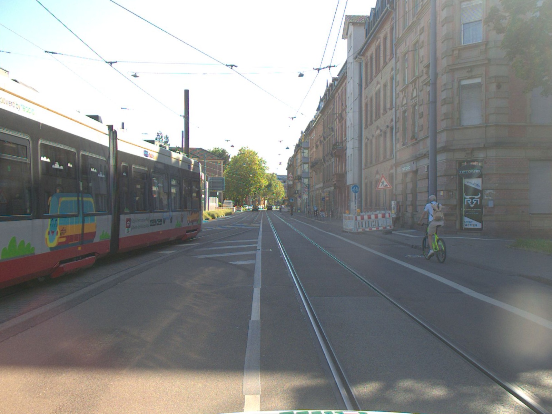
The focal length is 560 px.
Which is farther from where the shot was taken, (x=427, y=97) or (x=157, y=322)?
(x=427, y=97)

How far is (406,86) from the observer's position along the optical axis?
3414 cm

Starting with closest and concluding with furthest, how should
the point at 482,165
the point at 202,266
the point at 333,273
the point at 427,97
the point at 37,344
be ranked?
the point at 37,344 → the point at 333,273 → the point at 202,266 → the point at 482,165 → the point at 427,97

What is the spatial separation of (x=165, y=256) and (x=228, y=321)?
353 inches

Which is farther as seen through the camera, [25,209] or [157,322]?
[25,209]

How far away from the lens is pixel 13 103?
8.48 metres

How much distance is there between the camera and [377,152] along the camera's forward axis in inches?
1703

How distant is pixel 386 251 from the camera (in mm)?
19079

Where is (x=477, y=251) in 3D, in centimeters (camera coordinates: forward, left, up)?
(1819, -664, -141)

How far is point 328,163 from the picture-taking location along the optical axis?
75835 mm

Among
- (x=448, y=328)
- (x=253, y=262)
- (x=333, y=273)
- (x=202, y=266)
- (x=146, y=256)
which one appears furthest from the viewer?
(x=146, y=256)

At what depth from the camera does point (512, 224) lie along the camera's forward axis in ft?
81.5

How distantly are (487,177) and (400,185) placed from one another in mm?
10926

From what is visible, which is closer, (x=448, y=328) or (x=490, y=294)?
(x=448, y=328)

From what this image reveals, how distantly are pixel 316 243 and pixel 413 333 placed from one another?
1590 centimetres

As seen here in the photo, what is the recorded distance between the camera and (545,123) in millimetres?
24739

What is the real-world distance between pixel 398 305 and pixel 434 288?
7.90 ft

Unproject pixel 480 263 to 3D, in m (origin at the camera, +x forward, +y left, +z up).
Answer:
(14.76, -5.47, -1.44)

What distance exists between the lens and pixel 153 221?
17129 millimetres

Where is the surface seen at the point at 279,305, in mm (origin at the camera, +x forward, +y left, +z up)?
(8684, -58, -1461)

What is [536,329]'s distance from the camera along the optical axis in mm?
7065

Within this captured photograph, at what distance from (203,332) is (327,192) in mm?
69182

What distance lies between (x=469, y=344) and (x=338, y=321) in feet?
5.79
